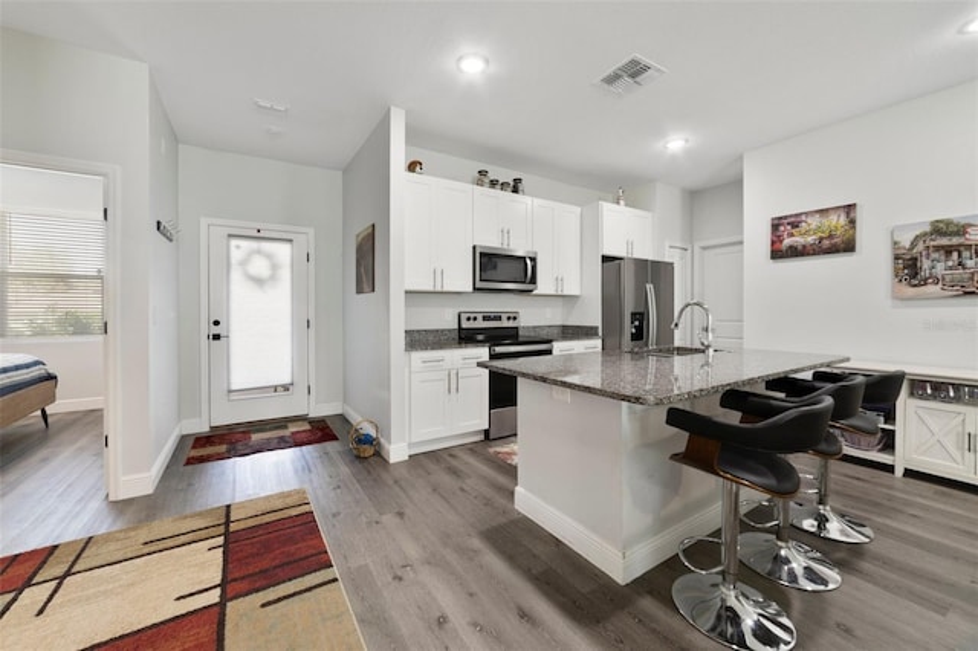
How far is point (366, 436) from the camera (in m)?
3.31
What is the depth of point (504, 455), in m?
3.43
